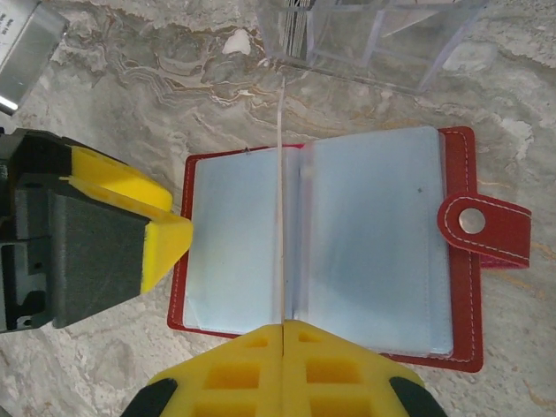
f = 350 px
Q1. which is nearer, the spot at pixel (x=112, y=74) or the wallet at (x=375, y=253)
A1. Of the two, the spot at pixel (x=112, y=74) and the wallet at (x=375, y=253), the one nearest the camera is the wallet at (x=375, y=253).

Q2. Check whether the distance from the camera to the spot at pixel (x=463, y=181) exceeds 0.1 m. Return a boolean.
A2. True

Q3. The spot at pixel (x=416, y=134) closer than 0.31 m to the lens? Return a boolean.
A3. True

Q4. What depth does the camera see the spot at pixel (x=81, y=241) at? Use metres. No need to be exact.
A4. The z-distance from the camera to the spot at pixel (x=81, y=241) is 0.13 m.

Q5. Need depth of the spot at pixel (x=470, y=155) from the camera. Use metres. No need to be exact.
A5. The spot at pixel (x=470, y=155) has a depth from the camera of 0.15 m.

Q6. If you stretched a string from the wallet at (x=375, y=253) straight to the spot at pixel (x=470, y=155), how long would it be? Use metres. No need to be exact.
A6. As the crow flies, the wallet at (x=375, y=253) to the spot at pixel (x=470, y=155) is 0.06 m.

